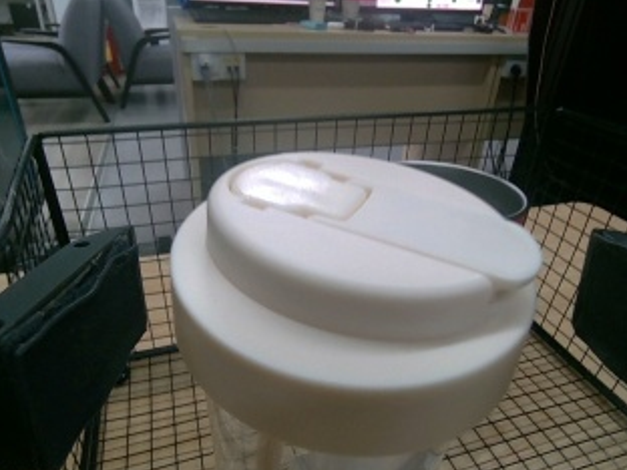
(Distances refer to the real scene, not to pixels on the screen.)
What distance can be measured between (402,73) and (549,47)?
1.749 feet

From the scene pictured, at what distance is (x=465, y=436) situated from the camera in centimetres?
26.0

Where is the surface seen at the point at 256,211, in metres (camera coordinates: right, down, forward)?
(-0.013, -0.005, 0.097)

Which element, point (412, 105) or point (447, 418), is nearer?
point (447, 418)

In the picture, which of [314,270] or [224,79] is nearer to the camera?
[314,270]

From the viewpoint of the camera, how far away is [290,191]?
0.106 m

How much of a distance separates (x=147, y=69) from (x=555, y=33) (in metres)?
2.856

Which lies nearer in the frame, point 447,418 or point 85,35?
point 447,418

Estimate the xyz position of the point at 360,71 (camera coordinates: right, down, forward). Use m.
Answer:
(0.168, -0.582, 1.550)

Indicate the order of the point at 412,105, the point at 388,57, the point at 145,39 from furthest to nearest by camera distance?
the point at 145,39 > the point at 412,105 > the point at 388,57

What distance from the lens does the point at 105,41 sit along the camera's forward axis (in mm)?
2957

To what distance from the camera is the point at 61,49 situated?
2581mm

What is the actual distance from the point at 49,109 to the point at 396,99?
8.333ft

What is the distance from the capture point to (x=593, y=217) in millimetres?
525

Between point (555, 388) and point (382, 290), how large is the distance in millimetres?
279

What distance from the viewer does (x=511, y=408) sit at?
0.277m

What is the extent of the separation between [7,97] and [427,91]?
4.852 feet

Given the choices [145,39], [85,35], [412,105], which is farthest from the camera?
[145,39]

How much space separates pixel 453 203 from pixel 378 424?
59 millimetres

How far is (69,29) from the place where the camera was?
2.628 metres

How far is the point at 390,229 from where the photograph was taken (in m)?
0.095

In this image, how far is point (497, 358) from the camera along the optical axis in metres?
0.080

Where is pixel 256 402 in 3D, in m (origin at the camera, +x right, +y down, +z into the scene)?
(-0.010, 0.031, 0.079)
